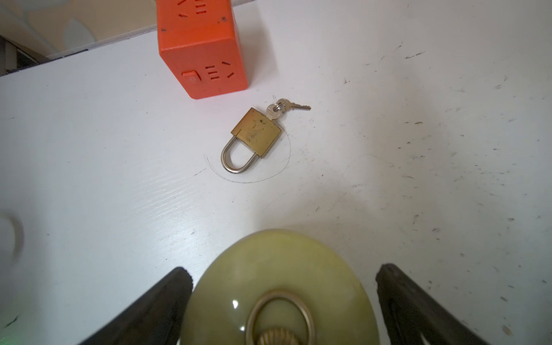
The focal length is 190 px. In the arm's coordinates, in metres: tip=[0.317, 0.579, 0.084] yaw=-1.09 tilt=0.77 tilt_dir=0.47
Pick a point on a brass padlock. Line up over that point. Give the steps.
Brass padlock: pixel (257, 132)
Going straight down, the gripper lands at: (281, 278)
Gap right in the image: about -0.021 m
Gap up in the image: about 0.100 m
Image right, in the arm's axes = (cos(yaw), sin(yaw)) = (cos(-1.09), sin(-1.09)) = (0.462, -0.887)
Image up, in the arm's axes = (-sin(yaw), cos(yaw)) = (0.887, 0.462)
Move = gap right * image right + gap up * image up = -0.021 * (0.462, -0.887) + 0.100 * (0.887, 0.462) = (0.079, 0.065) m
Goal = tip + move = (0.317, 0.579) + (0.079, 0.065) = (0.396, 0.644) m
Distance to move = sqrt(0.079^2 + 0.065^2) = 0.102 m
Lined up already (within 0.02 m)? 0.102 >= 0.02, so no
